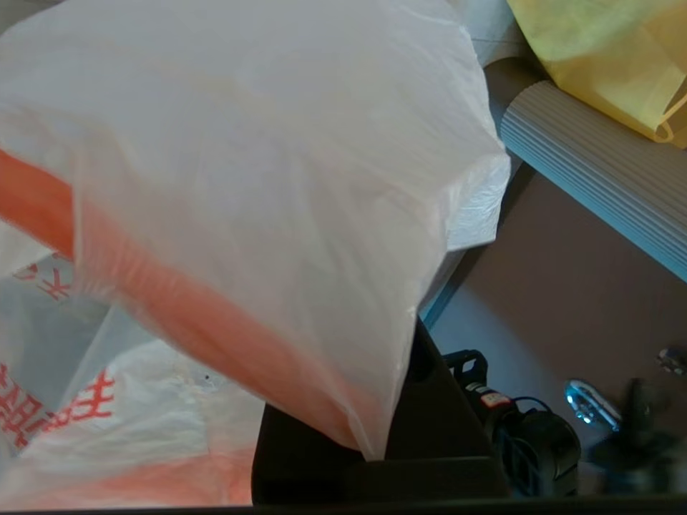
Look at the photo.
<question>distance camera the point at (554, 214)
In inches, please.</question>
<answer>Roughly 48.8 in.</answer>
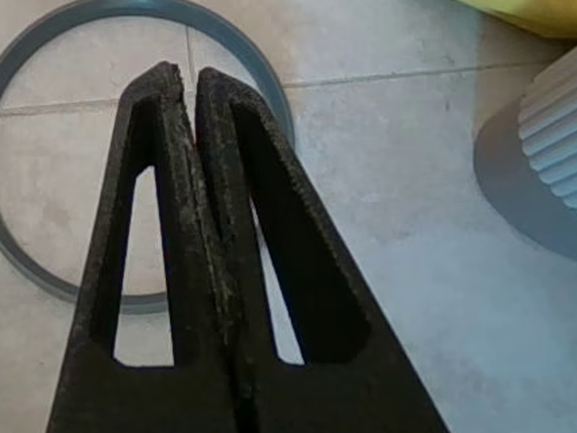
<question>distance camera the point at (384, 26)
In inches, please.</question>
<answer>Roughly 28.3 in.</answer>
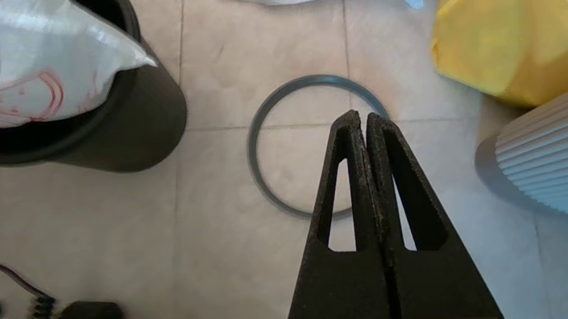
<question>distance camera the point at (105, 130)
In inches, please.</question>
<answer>Roughly 19.0 in.</answer>
